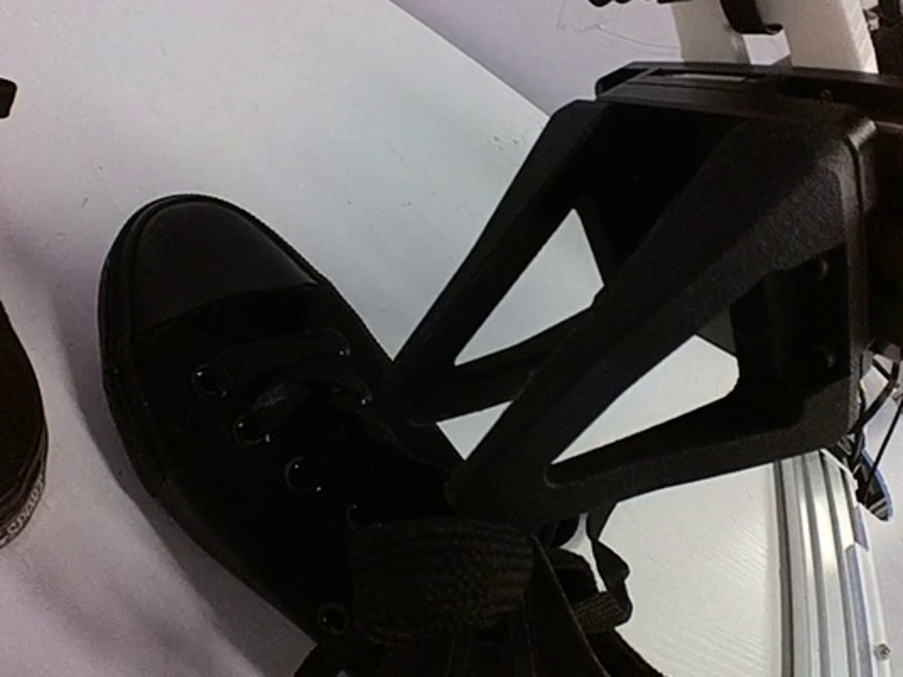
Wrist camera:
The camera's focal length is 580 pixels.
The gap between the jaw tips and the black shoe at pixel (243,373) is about 75 millimetres.
